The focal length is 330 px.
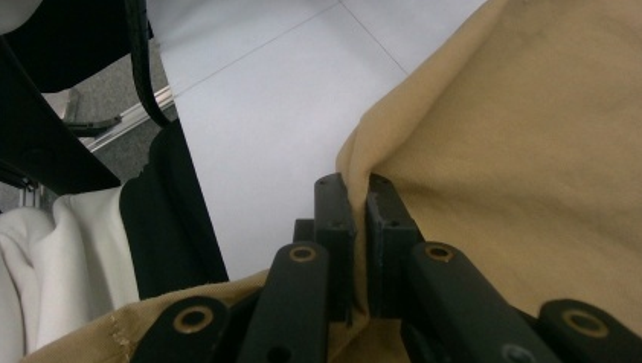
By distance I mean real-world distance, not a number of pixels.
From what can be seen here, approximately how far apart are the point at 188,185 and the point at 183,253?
0.049 metres

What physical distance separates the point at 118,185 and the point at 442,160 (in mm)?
420

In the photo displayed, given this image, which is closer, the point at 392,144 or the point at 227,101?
the point at 392,144

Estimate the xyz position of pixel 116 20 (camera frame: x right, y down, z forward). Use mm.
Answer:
(-610, -481, 979)

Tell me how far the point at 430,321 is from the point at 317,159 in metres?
0.096

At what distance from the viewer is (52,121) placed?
1.054 ft

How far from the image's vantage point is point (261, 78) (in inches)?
6.90

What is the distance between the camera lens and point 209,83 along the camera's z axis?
0.184 metres

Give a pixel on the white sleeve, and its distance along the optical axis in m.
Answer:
(43, 256), 0.218 m

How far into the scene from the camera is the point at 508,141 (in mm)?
110

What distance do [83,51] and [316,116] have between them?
1.146 meters

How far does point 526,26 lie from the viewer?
137mm

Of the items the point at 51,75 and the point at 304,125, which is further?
the point at 51,75

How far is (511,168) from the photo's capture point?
0.102 m

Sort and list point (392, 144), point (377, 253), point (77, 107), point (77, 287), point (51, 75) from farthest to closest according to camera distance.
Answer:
1. point (77, 107)
2. point (51, 75)
3. point (77, 287)
4. point (392, 144)
5. point (377, 253)

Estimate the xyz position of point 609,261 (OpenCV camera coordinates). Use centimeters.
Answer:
(7.8, 2.2, 8.9)

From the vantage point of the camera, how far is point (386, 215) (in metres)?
0.080

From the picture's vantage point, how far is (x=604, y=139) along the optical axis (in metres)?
0.102
